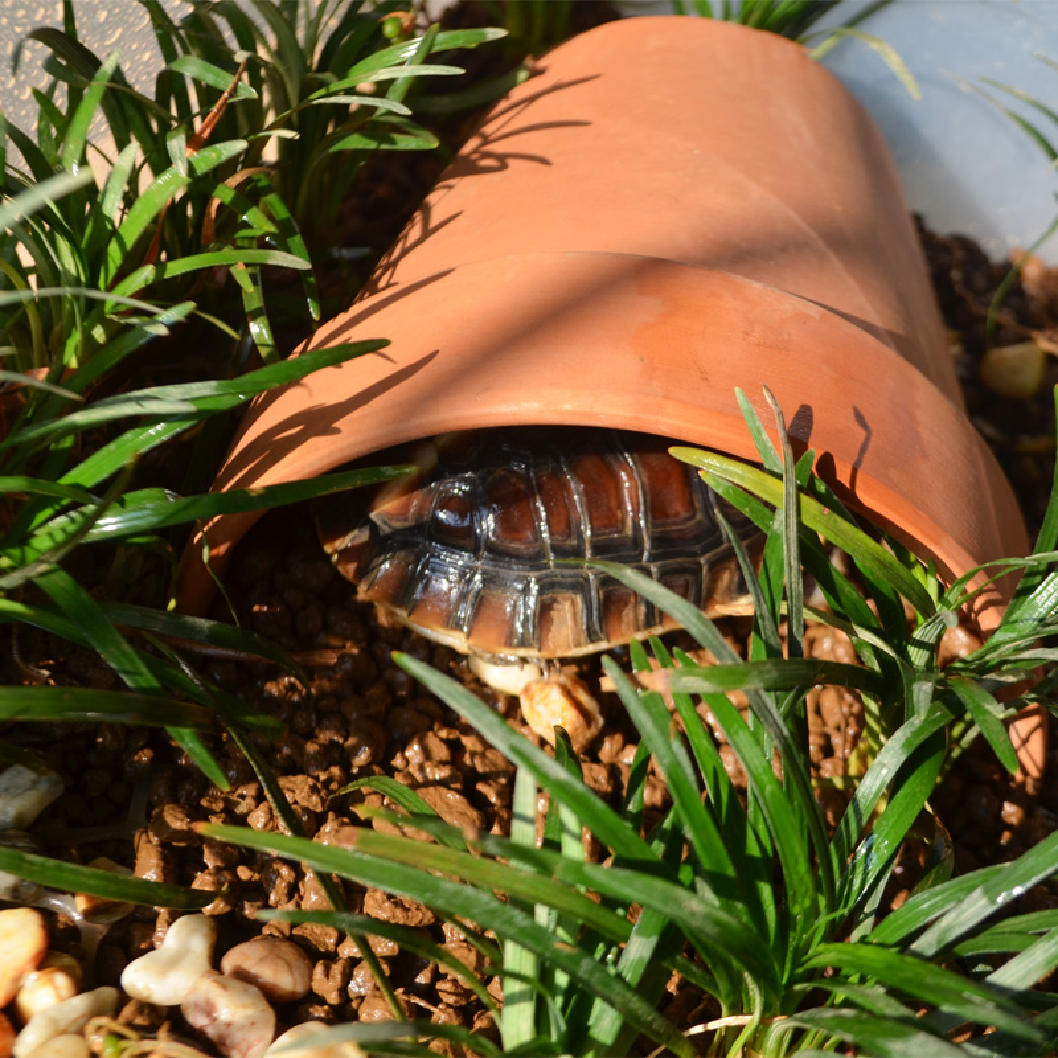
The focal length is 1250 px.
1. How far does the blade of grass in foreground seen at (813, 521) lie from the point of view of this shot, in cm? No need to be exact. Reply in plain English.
The blade of grass in foreground seen at (813, 521) appears at a camera distance of 29 centimetres.
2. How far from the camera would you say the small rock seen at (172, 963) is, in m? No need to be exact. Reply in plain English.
The distance from the camera to the small rock seen at (172, 963) is 0.28 metres.
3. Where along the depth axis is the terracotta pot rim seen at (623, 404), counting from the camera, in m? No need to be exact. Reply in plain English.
The terracotta pot rim seen at (623, 404) is at a depth of 0.30 metres.
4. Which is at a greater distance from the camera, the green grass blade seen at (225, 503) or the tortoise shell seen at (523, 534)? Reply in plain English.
Comparing how far the green grass blade seen at (225, 503) and the tortoise shell seen at (523, 534) are from the camera, the farther is the tortoise shell.
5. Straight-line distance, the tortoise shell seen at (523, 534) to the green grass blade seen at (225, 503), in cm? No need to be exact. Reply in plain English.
Straight-line distance, the tortoise shell seen at (523, 534) to the green grass blade seen at (225, 503): 10 centimetres.
